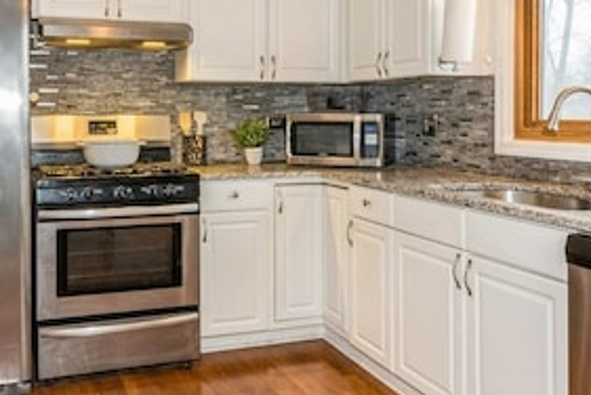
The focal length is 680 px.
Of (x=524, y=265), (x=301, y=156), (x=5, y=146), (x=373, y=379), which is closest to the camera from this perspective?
(x=524, y=265)

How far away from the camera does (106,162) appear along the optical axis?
10.6 ft

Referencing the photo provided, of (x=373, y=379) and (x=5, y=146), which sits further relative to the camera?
(x=373, y=379)

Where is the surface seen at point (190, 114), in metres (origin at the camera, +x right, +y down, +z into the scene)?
(-0.59, -0.47, 3.72)

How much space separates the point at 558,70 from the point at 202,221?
5.66 ft

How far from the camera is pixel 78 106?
11.3 feet

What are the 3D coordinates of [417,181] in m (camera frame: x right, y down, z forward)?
(0.50, -0.08, 2.98)

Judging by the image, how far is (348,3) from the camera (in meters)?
3.78

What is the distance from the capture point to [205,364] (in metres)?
3.30

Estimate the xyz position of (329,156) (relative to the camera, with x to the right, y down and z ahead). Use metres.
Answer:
(0.17, -0.23, 3.70)

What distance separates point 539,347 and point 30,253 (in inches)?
77.4

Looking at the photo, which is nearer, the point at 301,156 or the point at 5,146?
the point at 5,146

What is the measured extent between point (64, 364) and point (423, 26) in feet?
7.24

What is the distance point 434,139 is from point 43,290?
211 cm

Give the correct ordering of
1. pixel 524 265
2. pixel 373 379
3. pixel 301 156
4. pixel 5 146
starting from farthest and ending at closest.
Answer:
pixel 301 156, pixel 373 379, pixel 5 146, pixel 524 265

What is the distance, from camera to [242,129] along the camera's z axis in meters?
3.75

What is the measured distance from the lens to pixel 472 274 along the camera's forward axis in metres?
2.50

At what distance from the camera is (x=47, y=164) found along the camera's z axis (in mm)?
3310

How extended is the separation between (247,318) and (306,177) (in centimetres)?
75

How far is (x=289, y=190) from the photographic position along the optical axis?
3.46 meters

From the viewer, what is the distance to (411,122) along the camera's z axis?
12.6 ft

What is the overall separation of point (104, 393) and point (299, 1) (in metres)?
2.23
